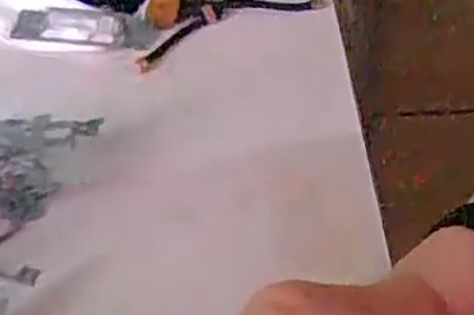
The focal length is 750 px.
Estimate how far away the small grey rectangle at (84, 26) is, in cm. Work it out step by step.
Endpoints: (14, 21), (159, 34)
Physical span ≈ 11.5 cm
Span in pixels = √((159 − 14)² + (34 − 21)²) = 146 px
Depth = focal length × physical span / span in pixels = 750 × 11.5 / 146 = 59.1 cm
